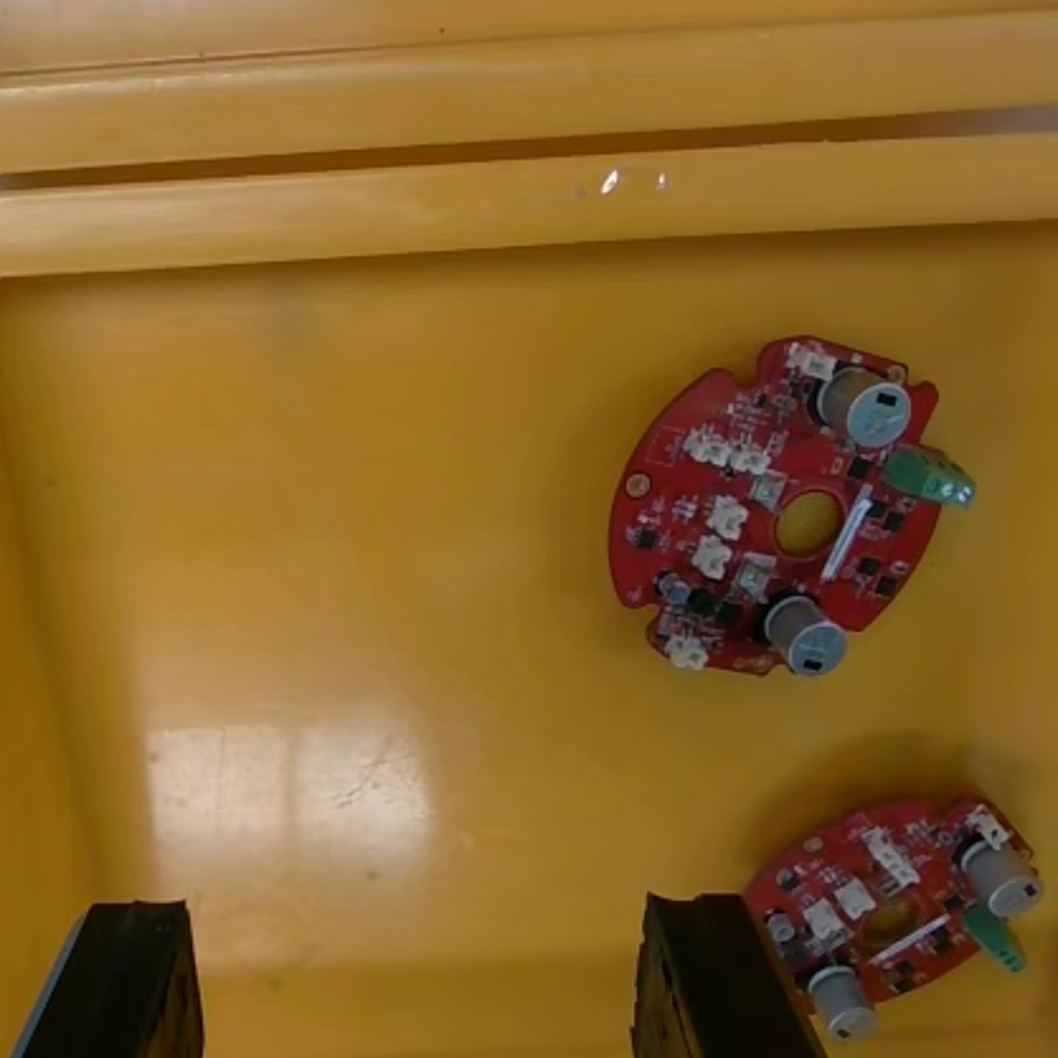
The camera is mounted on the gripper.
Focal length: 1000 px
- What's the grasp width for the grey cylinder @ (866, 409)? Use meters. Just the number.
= 0.014
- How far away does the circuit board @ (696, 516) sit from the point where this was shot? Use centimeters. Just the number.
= 25.0
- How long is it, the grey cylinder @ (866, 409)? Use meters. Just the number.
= 0.021
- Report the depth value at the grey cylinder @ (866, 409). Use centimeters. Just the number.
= 22.9
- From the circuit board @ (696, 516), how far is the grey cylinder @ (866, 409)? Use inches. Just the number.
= 1.9
